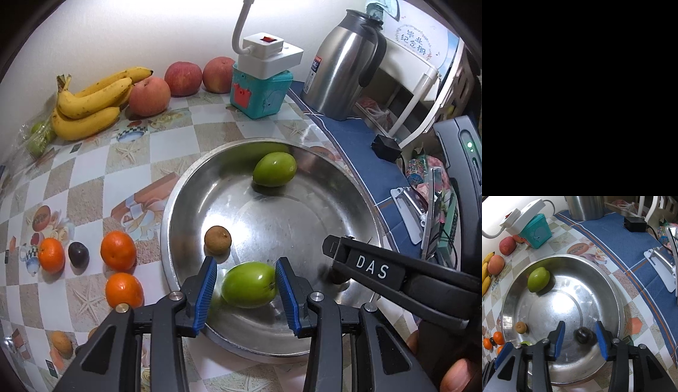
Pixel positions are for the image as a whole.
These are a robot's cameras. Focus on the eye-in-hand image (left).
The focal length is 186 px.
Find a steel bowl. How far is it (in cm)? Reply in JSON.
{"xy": [355, 193], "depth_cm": 20.0}
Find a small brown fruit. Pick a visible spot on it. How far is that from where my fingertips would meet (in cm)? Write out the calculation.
Where the fingertips would meet: at (243, 260), depth ≈ 13.1 cm
Small brown fruit: at (217, 240), depth ≈ 15.6 cm
Forward = object depth - fingertip depth = 15.6 - 13.1 = 2.5 cm
Right of the fingertips ≈ -2.2 cm
Down from the fingertips ≈ -1.1 cm
Total distance = √(forward² + right² + down²) = √(2.5² + (-2.2)² + (-1.1)²) = 3.5 cm
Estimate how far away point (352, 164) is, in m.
0.270
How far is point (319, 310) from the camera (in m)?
0.066
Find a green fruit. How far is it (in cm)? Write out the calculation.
Position in the image: (275, 169)
Opposite edges: (274, 151), (274, 187)
Size in the image = 187 - 151 = 36 px
Actual size ≈ 4.0 cm
Distance = focal length × actual size / size in the image = 186 × 4.0 / 36 = 20.7 cm
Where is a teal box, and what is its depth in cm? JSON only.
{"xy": [260, 93], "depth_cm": 22.9}
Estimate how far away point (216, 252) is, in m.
0.159
